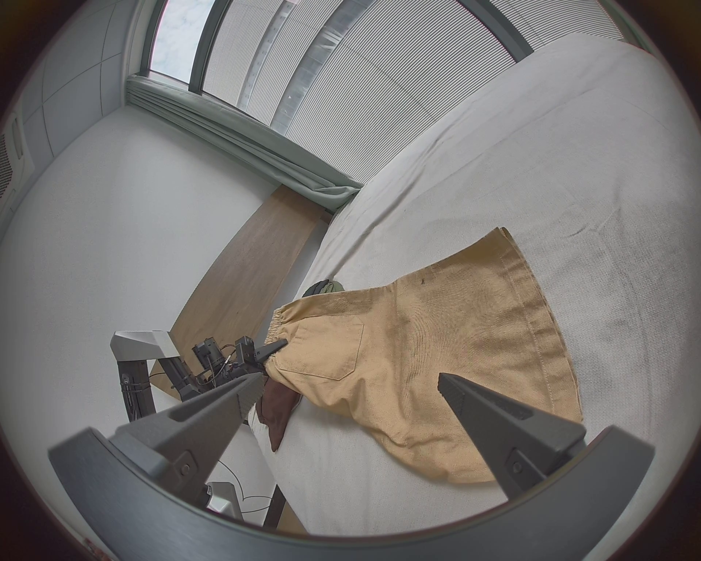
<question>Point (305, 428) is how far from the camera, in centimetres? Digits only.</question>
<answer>33.6</answer>
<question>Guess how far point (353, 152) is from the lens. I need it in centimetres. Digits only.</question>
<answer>107.1</answer>
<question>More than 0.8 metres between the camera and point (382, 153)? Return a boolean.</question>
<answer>True</answer>
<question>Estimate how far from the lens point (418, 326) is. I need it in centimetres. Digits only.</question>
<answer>24.0</answer>
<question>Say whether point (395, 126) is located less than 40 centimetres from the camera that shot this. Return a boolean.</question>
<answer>False</answer>
